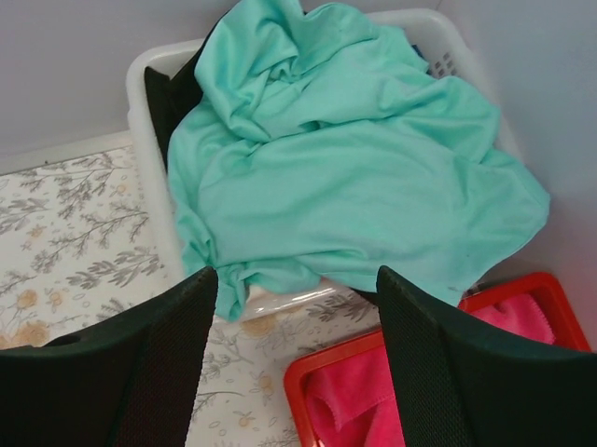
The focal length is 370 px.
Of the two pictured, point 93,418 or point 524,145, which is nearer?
point 93,418

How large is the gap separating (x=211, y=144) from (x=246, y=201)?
0.257 ft

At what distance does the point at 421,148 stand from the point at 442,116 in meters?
0.049

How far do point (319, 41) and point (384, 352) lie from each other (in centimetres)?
30.7

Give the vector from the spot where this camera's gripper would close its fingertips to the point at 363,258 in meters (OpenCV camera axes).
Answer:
(0.050, 0.004, 0.129)

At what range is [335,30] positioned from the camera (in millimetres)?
344

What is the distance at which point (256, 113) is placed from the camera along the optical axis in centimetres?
33.1

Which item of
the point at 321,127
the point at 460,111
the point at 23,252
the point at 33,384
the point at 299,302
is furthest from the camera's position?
the point at 23,252

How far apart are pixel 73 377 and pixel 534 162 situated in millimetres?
421

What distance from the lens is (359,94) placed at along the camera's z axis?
0.322 meters

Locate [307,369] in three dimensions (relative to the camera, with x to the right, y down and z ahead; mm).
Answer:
(7, 121, 312)

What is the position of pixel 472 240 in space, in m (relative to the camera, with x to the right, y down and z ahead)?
(0.157, 0.012, 0.329)

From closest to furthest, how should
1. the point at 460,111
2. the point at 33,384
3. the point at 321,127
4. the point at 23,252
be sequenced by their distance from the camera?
the point at 33,384 < the point at 321,127 < the point at 460,111 < the point at 23,252

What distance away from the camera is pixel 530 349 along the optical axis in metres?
0.068

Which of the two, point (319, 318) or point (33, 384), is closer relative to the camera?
point (33, 384)

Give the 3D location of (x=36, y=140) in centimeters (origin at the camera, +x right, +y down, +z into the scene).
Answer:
(-29.1, -9.7, 40.2)

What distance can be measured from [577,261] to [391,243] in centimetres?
20.7

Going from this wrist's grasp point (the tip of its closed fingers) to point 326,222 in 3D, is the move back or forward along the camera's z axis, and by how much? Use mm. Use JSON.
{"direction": "forward", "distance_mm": 136}

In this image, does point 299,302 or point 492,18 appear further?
point 492,18

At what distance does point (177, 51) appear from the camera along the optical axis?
33.8 cm

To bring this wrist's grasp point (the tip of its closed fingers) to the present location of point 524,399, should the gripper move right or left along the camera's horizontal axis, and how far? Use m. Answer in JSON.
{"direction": "right", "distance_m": 0.035}

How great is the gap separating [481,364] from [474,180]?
312mm

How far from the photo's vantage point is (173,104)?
1.137 feet

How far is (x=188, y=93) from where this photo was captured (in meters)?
0.350

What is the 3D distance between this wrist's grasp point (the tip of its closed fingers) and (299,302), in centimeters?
15.8

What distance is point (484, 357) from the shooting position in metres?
0.062

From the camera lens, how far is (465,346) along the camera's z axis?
0.232ft
